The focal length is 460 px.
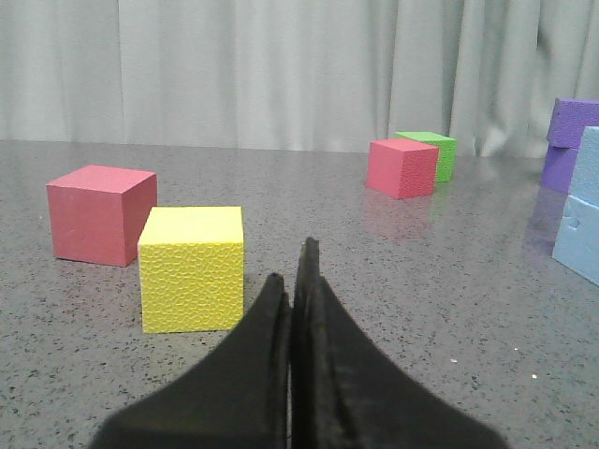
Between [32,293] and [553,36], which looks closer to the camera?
[32,293]

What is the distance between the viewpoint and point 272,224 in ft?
1.509

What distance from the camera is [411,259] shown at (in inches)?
15.66

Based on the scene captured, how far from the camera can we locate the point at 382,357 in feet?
0.265

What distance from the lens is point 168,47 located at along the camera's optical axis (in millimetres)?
727

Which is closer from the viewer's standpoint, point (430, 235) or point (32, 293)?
point (32, 293)

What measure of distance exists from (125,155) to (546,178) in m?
0.609

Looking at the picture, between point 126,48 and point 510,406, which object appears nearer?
point 510,406

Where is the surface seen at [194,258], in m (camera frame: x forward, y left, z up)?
(0.267, 0.062, -0.032)

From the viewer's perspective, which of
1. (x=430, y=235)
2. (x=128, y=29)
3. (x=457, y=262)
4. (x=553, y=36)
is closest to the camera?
(x=457, y=262)

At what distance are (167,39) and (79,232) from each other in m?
0.465

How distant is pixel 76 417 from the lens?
0.711 feet

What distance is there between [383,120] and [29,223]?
56.2cm

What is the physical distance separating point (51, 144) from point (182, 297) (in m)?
0.584

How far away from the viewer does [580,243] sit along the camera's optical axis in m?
0.386

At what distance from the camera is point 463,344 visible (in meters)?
0.287

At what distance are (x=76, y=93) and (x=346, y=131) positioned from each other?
0.444 metres

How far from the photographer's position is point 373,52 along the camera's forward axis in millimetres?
757

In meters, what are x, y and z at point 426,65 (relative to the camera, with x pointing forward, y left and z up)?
(0.753, -0.206, 0.227)

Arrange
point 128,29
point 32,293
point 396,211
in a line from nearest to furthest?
point 32,293 → point 396,211 → point 128,29

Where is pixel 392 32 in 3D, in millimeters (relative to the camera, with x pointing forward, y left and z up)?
(749, -150, 279)

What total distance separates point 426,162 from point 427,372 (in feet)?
1.135

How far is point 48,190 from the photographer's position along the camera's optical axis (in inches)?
13.59
